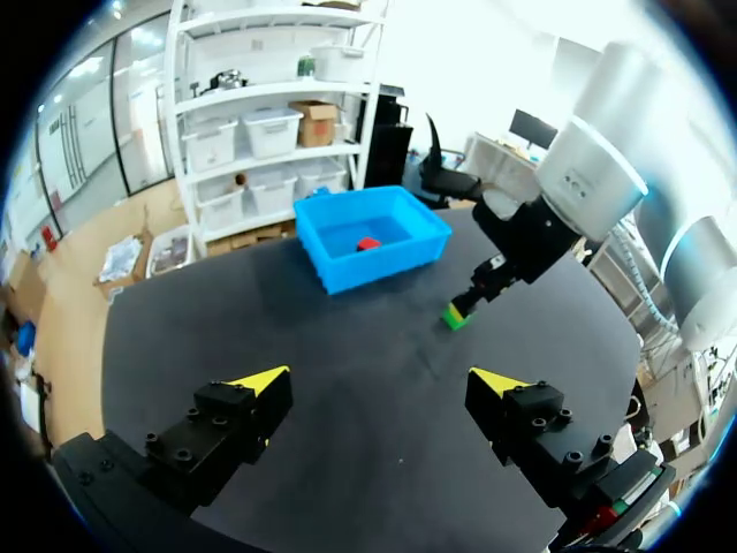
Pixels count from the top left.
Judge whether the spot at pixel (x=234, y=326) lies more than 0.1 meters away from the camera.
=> Yes
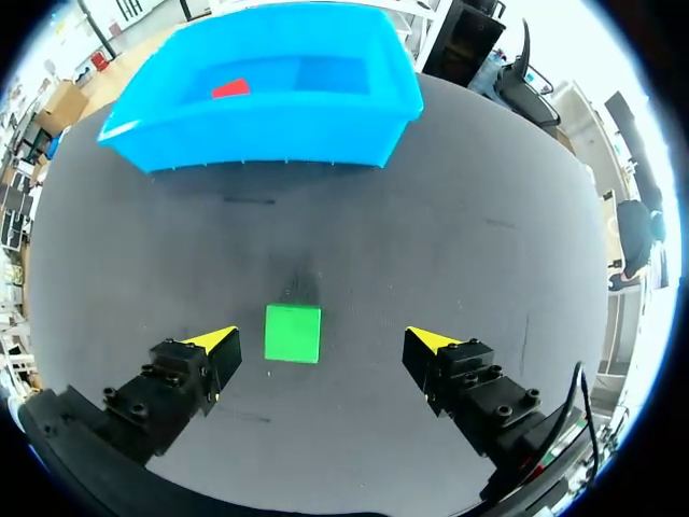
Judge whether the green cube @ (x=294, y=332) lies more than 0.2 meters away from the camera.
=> No
